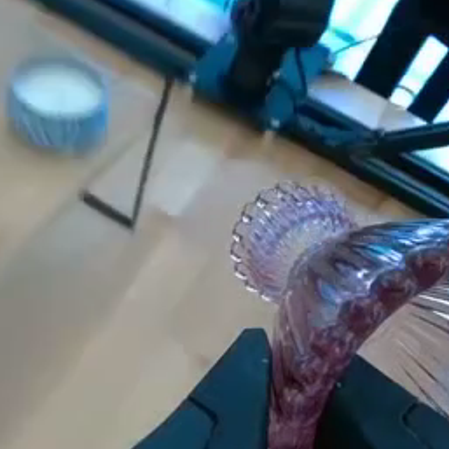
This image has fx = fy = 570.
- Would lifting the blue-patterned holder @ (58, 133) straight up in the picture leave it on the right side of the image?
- no
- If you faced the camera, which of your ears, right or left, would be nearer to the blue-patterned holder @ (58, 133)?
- right
